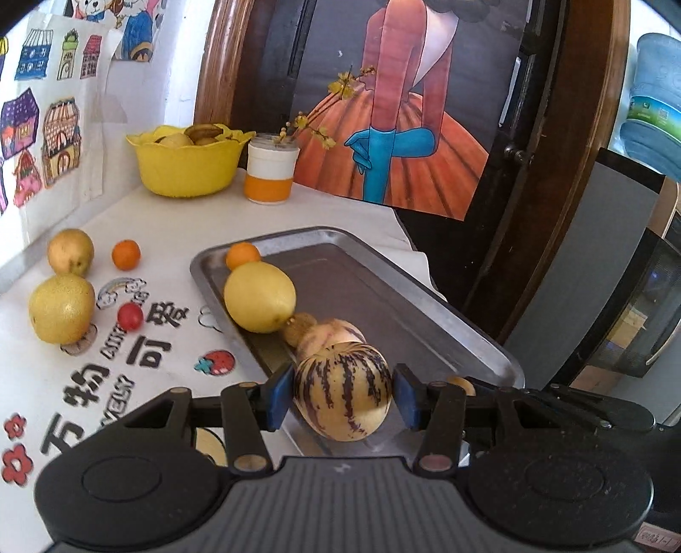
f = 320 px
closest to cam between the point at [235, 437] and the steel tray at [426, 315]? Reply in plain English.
It looks like the point at [235, 437] is nearer.
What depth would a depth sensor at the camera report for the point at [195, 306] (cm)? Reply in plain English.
Roughly 26.0 centimeters from the viewpoint.
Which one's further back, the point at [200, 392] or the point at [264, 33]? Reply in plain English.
The point at [264, 33] is farther.
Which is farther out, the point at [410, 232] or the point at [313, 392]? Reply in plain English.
That's the point at [410, 232].
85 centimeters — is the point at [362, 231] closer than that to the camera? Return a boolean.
true
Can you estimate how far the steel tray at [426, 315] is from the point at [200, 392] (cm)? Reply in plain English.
Roughly 22.1 centimeters in a straight line.
